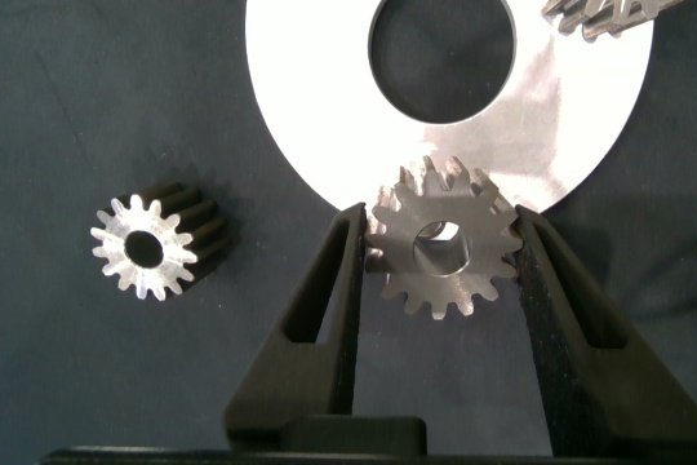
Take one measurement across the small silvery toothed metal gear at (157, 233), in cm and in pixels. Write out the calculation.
Real size ≈ 3.9 cm
Edge pixels: (147, 191), (173, 292)
Size in the image = √((173 - 147)² + (292 - 191)²) = 104 px
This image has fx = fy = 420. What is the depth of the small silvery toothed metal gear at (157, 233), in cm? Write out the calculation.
Depth = focal length · real size / size in the image = 420 · 3.9 / 104 = 15.8 cm
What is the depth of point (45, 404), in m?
0.21
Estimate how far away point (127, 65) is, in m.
0.16
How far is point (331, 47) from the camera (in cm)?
14.7
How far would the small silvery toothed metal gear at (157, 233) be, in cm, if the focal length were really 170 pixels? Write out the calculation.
Depth = focal length · real size / size in the image = 170 · 3.9 / 104 = 6.4 cm
